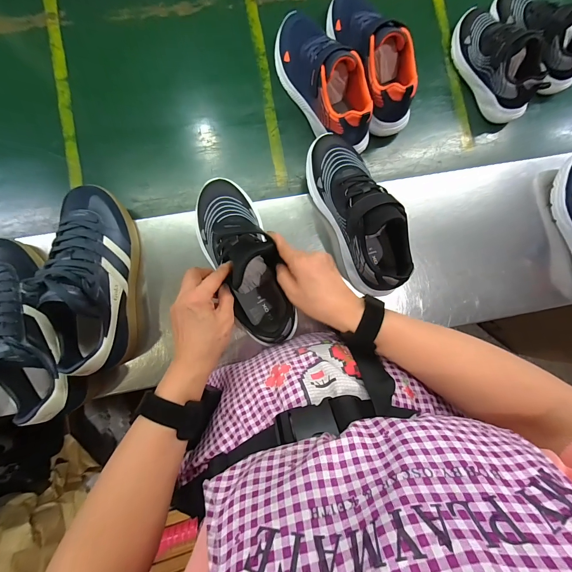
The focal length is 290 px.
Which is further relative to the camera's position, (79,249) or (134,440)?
(79,249)

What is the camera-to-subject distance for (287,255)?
0.342m

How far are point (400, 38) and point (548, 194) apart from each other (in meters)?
0.375

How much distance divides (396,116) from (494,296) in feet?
1.159

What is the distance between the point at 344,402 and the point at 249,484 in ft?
0.353

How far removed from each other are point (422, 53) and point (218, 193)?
0.486m

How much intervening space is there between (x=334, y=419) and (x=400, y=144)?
0.503 metres

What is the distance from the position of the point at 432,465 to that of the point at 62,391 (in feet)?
1.405

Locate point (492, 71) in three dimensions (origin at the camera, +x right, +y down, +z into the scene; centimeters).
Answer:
(35.3, -36.7, 49.8)

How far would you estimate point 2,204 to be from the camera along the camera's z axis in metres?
0.481

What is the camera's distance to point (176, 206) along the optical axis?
0.500 metres

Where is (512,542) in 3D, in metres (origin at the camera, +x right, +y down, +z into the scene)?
(0.112, 0.127, 0.145)

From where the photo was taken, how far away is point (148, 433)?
274 mm

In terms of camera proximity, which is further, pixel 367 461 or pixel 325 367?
pixel 325 367

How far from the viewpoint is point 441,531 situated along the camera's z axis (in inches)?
5.82

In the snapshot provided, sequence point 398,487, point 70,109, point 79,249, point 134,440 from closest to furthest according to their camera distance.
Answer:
point 398,487
point 134,440
point 79,249
point 70,109

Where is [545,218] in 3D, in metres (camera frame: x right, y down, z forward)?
(0.477, -0.125, 0.536)

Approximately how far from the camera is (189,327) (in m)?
0.311

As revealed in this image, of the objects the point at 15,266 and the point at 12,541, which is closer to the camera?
the point at 15,266

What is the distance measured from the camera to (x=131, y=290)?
17.37 inches

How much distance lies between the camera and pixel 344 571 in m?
0.150

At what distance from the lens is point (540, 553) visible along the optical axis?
140mm

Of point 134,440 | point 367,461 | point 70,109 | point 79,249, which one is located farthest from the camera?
point 70,109
